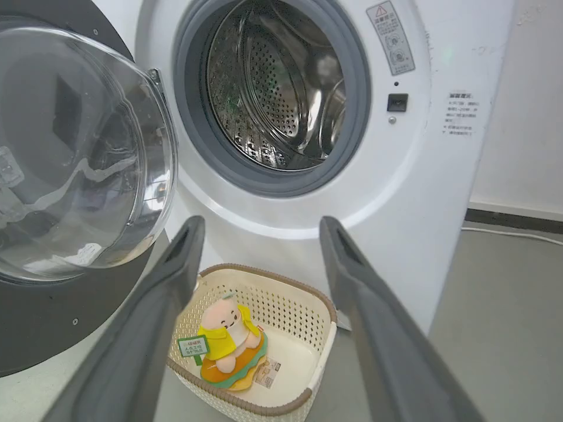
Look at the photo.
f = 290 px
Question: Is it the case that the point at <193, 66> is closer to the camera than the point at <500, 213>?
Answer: Yes

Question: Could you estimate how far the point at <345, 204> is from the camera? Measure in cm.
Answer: About 47 cm

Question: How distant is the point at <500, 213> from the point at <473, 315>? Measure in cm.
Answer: About 38 cm

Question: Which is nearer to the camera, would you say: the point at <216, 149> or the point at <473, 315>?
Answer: The point at <216, 149>

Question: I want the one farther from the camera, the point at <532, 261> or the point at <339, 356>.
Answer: The point at <532, 261>

